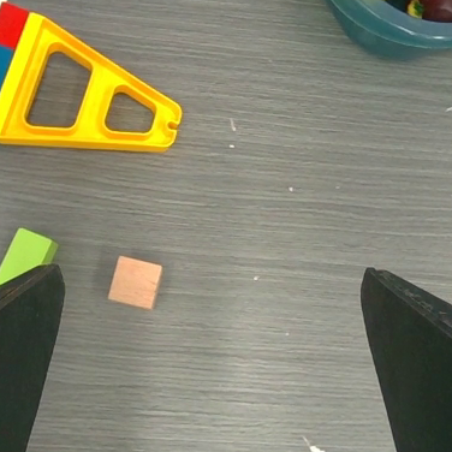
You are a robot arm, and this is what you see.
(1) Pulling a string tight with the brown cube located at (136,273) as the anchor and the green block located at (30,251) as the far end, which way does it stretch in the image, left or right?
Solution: Left
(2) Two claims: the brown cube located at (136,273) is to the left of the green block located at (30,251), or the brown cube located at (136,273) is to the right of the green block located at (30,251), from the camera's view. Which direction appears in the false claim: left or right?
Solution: Left
